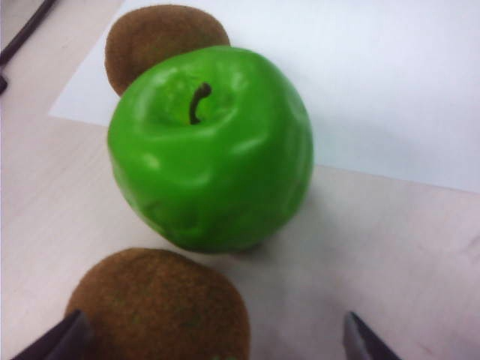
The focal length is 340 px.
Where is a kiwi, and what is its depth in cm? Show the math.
Pixel: (154, 304)
Opposite edges: (68, 304), (244, 304)
Size in the image = 244 - 68 = 176 px
Physical size: about 5.6 cm
Depth = focal length * physical size / size in the image = 340 * 5.6 / 176 = 10.8 cm
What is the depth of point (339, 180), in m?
0.17
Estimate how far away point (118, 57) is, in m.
0.18
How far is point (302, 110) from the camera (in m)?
0.12
